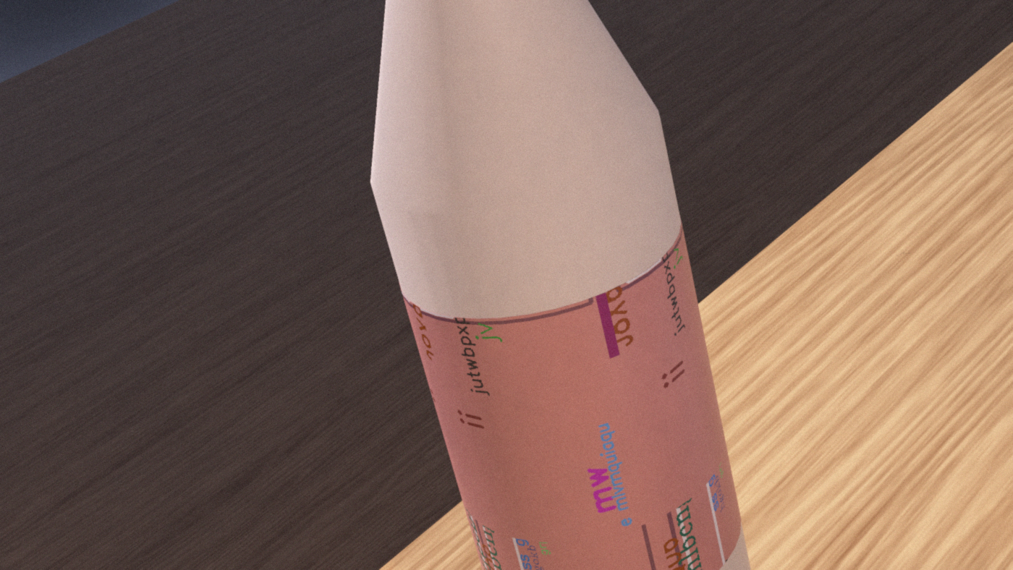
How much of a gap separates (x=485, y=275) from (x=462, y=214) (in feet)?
0.043

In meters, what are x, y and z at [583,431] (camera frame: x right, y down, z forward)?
(0.015, 0.029, 0.315)

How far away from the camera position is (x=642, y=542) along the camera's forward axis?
329 mm

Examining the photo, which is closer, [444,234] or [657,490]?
[444,234]

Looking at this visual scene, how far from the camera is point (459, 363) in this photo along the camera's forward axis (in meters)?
0.316

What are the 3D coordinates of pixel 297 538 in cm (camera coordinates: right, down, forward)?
(-29.3, 35.5, 222.2)

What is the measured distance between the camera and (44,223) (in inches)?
143.77

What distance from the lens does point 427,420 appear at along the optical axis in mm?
2433

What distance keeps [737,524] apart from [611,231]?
0.086m

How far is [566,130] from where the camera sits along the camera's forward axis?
0.294 m

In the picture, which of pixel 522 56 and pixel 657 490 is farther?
pixel 657 490

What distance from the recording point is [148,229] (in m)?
3.460

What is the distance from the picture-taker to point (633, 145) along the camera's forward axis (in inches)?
11.90

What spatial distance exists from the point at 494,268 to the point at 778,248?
281mm

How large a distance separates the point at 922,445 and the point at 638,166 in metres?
0.173

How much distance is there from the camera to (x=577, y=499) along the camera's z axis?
323 millimetres

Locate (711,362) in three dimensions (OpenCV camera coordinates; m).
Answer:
(0.065, 0.024, 0.503)

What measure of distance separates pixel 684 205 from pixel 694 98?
1.820 ft

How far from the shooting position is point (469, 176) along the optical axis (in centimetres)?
29.5

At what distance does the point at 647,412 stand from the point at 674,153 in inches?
113.01
